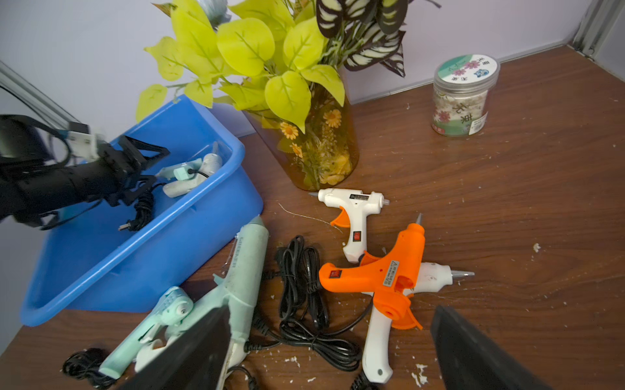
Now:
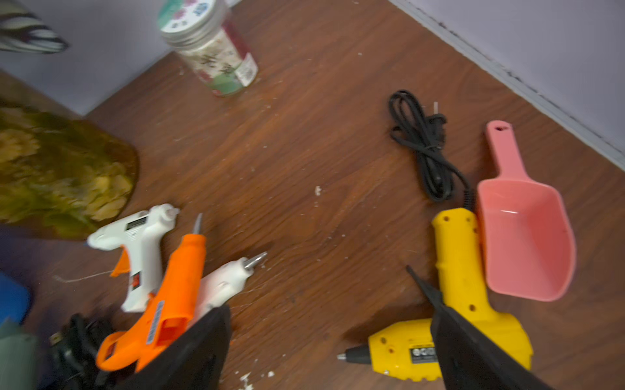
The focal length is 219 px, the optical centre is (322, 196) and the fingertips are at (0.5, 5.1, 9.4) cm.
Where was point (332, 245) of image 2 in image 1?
[547, 305]
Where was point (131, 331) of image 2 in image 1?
[357, 269]
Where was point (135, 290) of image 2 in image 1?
[355, 242]
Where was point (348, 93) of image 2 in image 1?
[594, 175]
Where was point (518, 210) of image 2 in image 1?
out of view
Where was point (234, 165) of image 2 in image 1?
[445, 190]
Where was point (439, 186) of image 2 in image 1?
out of view
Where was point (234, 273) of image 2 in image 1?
[443, 275]
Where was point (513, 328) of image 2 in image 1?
out of view
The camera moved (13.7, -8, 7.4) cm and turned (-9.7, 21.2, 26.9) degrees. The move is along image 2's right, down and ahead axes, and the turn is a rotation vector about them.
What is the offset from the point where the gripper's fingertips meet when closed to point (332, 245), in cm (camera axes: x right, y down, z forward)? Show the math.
Same point in image 1: (547, 305)
Lens distortion: small
Corrected for the turn = (547, 305) rotated by (9.7, -21.2, -26.9) degrees = (430, 177)
Shift in x = 430 − 332 = 98 px
Pixels from centre = 430 − 322 = 108 px
Depth = (focal length × move right − pixels from centre × move ahead) / shift = (219 × 13.7 − 108 × 7.4) / 98 = (3000.3 − 799.2) / 98 = 2201.1 / 98 = 22.5 cm
Right of the camera ≈ 1.0 cm
Down from the camera ≈ 4.7 cm
Offset = (right, down, depth) − fingertips = (1.0, 4.7, 22.5) − (0.5, 5.1, 9.4) = (0.5, -0.4, 13.1) cm
Between the fingers? no
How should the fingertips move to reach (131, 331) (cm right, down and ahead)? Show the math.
Same point in image 1: (357, 269)
Lens distortion: small
Corrected for the turn = (357, 269) rotated by (9.7, -21.2, -26.9) degrees = (298, 226)
Shift in x = 298 − 131 = 167 px
Pixels from centre = 298 − 322 = -24 px
Depth = (focal length × move right − pixels from centre × move ahead) / shift = (219 × 13.7 − (-24) × 7.4) / 167 = (3000.3 − (-177.6)) / 167 = 3177.9 / 167 = 19.0 cm
Right of the camera ≈ -16.8 cm
Down from the camera ≈ 11.0 cm
Offset = (right, down, depth) − fingertips = (-16.8, 11.0, 19.0) − (0.5, 5.1, 9.4) = (-17.3, 5.9, 9.6) cm
Between the fingers? no
